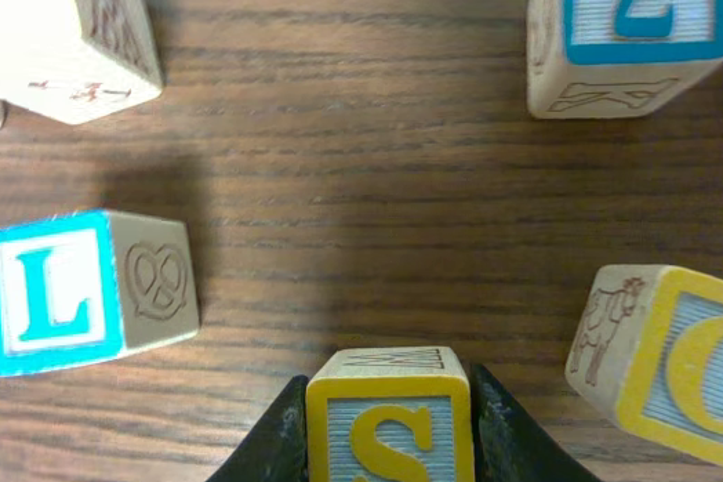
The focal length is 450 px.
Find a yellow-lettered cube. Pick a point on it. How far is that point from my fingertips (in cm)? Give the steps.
Where the fingertips would meet: pixel (376, 411), depth ≈ 9.5 cm
Yellow-lettered cube: pixel (387, 394), depth ≈ 8.1 cm
Forward = object depth − fingertip depth = 8.1 − 9.5 = -1.4 cm
Right of the fingertips ≈ 0.2 cm
Down from the fingertips ≈ -0.8 cm
Total distance = √(forward² + right² + down²) = √((-1.4)² + 0.2² + (-0.8)²) = 1.6 cm
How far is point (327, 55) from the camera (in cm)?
11.7
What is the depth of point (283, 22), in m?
0.12
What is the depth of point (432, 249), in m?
0.11
